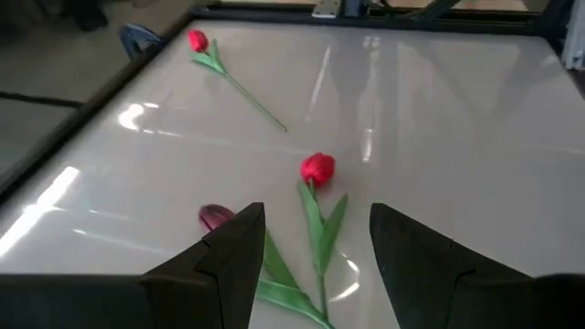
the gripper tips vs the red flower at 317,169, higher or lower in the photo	lower
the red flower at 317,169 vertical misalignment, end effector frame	2.5 in down
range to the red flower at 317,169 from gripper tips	9.1 in
